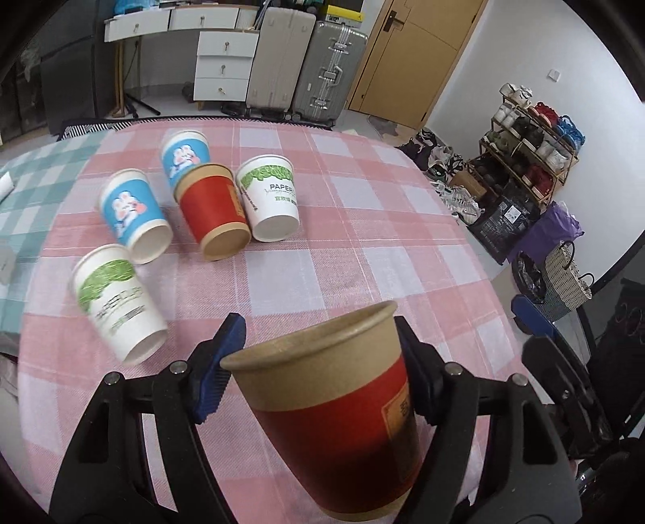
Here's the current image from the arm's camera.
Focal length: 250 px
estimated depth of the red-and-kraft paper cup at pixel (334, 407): 6.8 cm
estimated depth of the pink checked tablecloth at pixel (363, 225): 42.4 cm
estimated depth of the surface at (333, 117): 171.2 cm
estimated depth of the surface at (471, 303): 40.8 cm
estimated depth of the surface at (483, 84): 173.9 cm
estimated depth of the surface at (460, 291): 41.7 cm
